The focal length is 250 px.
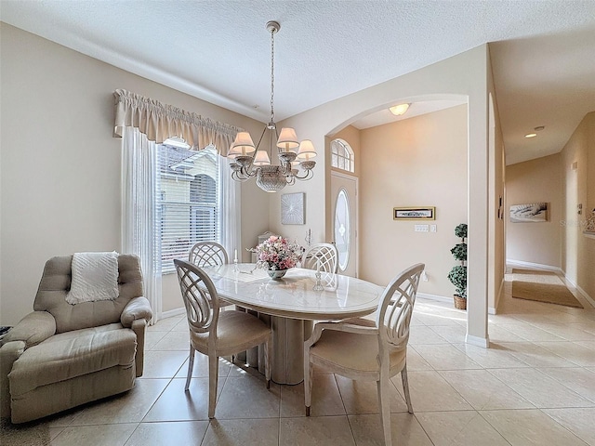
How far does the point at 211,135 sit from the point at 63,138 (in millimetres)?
1636

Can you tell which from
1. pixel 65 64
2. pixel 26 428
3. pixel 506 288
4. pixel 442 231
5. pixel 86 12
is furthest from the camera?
pixel 506 288

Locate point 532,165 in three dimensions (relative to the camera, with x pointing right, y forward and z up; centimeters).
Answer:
(672, 722, 164)

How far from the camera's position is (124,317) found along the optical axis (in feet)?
6.60

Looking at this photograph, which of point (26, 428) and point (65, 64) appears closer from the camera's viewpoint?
point (26, 428)

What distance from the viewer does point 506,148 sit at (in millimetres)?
6156

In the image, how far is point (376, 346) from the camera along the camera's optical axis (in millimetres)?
1637

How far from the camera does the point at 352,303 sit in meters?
1.63

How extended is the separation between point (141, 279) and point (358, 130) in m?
4.37

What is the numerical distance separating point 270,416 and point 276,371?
0.39 meters

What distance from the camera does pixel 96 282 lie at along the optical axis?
2215mm

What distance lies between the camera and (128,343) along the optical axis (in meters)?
1.81

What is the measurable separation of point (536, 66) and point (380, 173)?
234 centimetres

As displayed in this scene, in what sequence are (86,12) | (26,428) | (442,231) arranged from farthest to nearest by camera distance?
(442,231)
(86,12)
(26,428)

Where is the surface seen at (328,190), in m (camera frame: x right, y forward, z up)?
(0.49, 3.96, 0.50)

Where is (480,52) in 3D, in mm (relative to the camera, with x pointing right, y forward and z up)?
(1866, 2578, 1743)

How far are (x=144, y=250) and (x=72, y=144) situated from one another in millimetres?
1318

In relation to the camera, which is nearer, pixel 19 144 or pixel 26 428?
pixel 26 428

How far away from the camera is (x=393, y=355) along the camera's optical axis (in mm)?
1557

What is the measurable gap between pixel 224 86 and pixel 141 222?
207cm

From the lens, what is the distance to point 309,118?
13.5 feet

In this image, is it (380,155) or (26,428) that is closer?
(26,428)

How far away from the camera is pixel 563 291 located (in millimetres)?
4676
